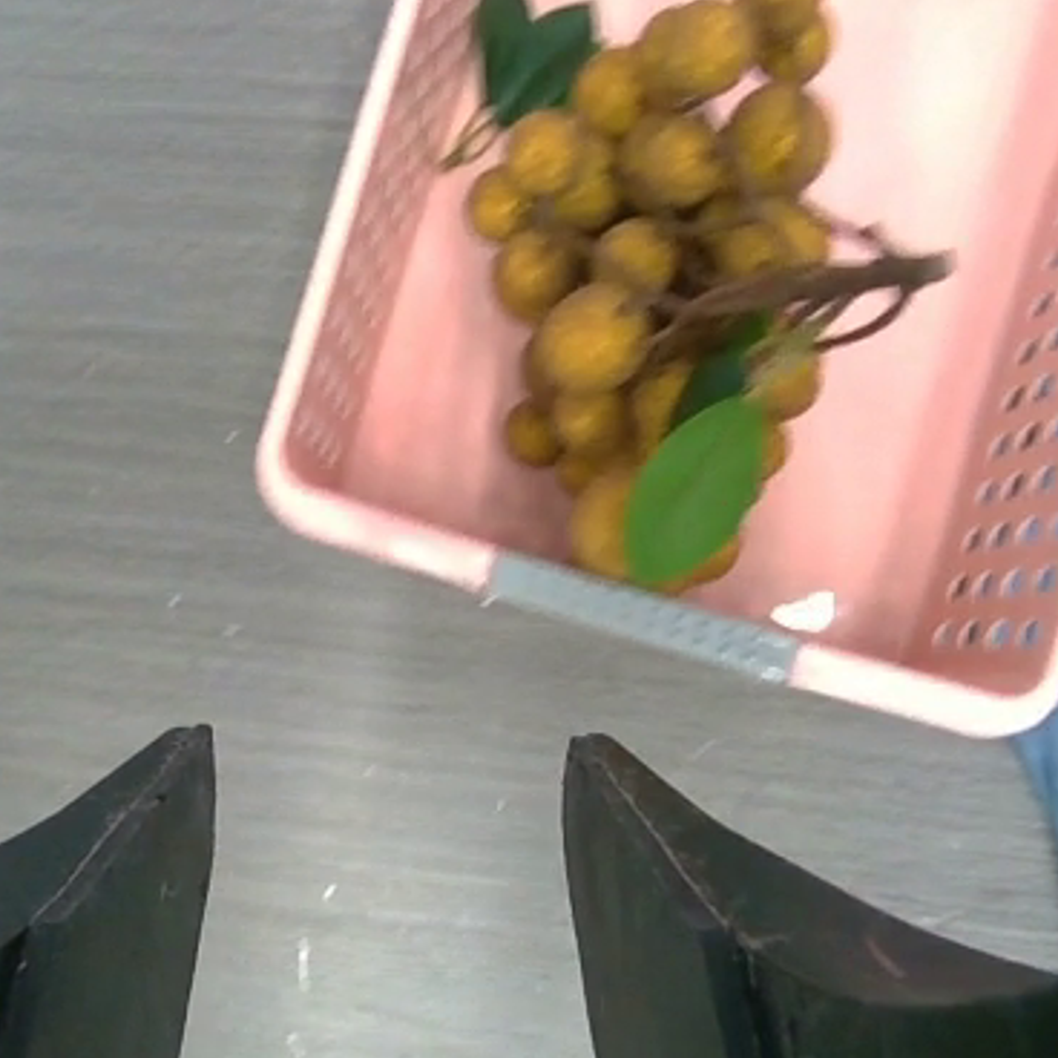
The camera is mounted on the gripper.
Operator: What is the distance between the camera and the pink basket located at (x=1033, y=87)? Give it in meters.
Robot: 0.356 meters
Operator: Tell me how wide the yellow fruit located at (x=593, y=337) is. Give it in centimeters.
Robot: 2.6 centimeters
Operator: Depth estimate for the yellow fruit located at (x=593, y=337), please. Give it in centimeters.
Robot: 27.1 centimeters
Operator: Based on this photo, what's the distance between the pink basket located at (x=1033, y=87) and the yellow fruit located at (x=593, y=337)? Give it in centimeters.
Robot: 20.5 centimeters
